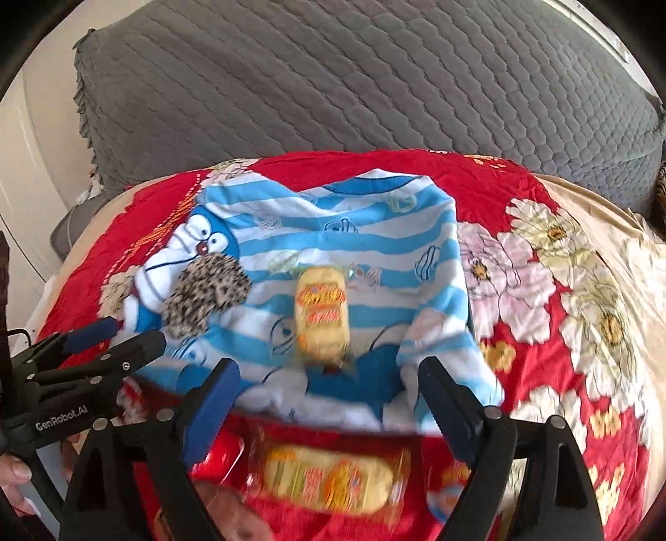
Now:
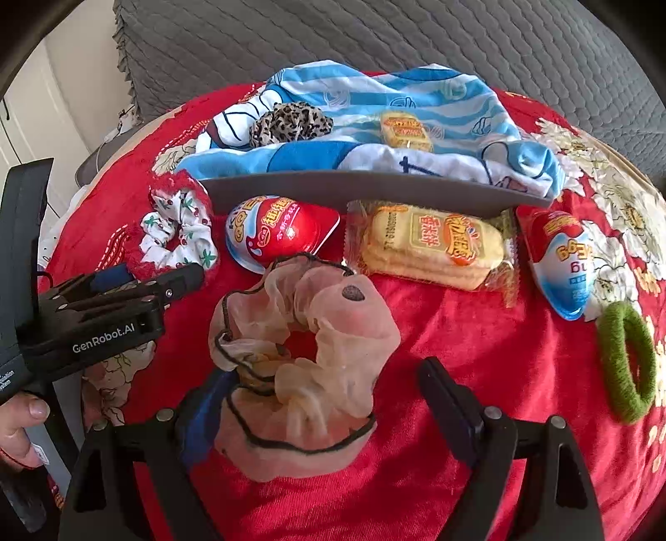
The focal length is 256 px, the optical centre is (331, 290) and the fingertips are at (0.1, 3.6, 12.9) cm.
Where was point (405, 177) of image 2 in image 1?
[294, 427]
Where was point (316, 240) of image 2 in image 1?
[225, 467]
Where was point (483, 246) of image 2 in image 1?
[363, 498]
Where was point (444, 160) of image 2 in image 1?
[333, 417]
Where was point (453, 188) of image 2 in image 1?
[344, 435]
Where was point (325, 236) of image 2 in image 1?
[232, 463]
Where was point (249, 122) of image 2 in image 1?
[171, 274]
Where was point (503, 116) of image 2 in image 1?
[451, 270]
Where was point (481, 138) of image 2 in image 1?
[423, 289]
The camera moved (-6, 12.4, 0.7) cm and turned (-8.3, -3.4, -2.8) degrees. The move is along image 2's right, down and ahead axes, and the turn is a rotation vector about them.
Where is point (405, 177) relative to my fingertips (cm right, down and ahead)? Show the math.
Same point in image 1: (294, 427)
Lens distortion: too large to triangulate
Depth by eye ≈ 13.5 cm
Right of the camera ≈ 4.4 cm
Down from the camera ≈ -6.7 cm
From the fingertips = (right, down, depth) - fingertips = (4.4, -6.7, 13.5) - (0.1, 3.6, 12.9) = (4.3, -10.3, 0.6) cm
Between the fingers? no
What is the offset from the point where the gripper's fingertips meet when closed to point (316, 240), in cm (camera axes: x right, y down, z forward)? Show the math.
Same point in image 1: (225, 467)
Lens distortion: too large to triangulate
Depth by eye ≈ 14.3 cm
Right of the camera = (x - centre x) * depth / focal length = (316 - 331) * 14.3 / 256 = -0.8 cm
Down from the camera = (y - centre y) * depth / focal length = (240 - 290) * 14.3 / 256 = -2.8 cm
From the fingertips = (right, down, depth) - fingertips = (-0.8, -2.8, 14.3) - (0.1, 3.6, 12.9) = (-0.9, -6.4, 1.4) cm
Between the fingers? no
